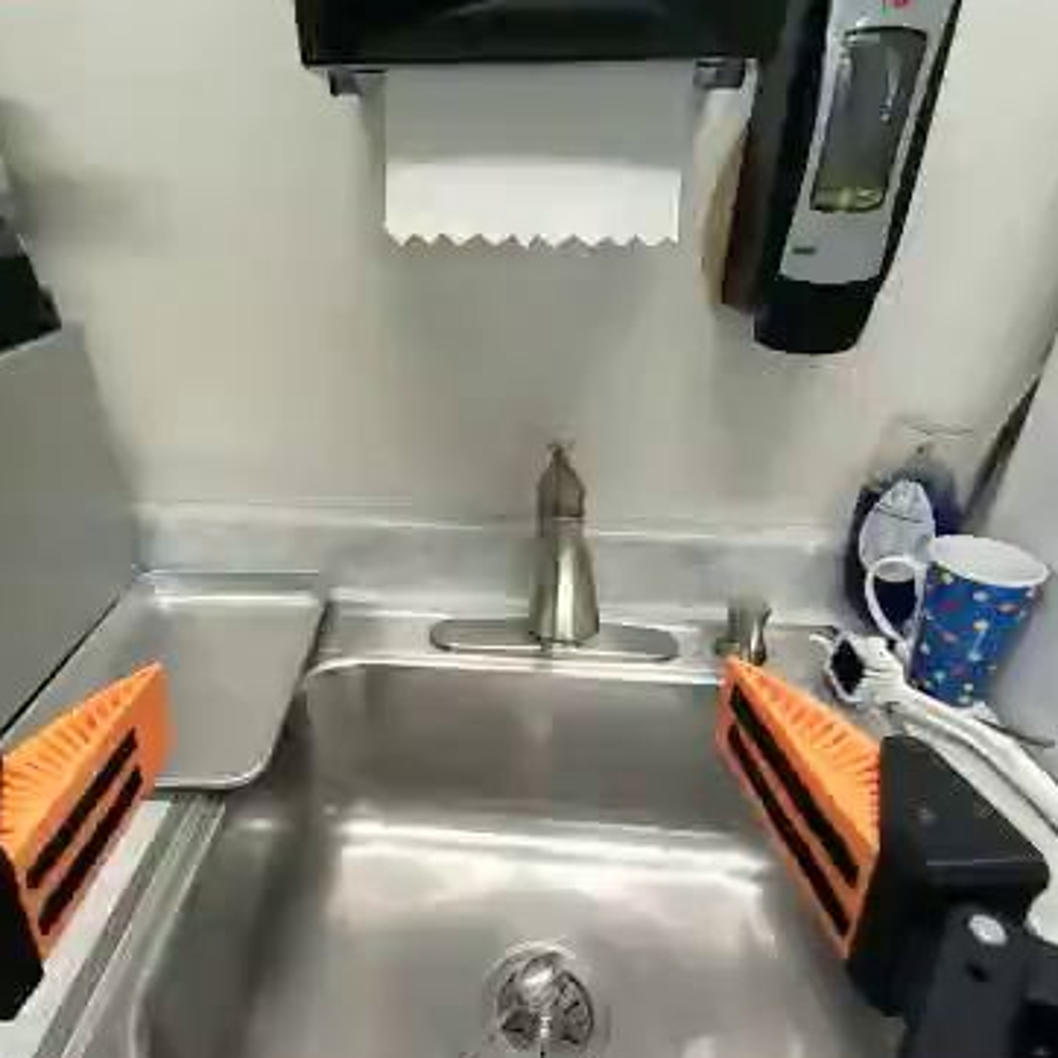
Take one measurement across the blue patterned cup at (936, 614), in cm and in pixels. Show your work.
Real span ≈ 14.0 cm
Endpoints: (907, 674), (975, 538)
Apparent span = √((975 − 907)² + (674 − 538)²) = 152 px
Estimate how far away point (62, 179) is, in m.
0.680
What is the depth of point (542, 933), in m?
0.682
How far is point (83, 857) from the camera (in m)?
0.140
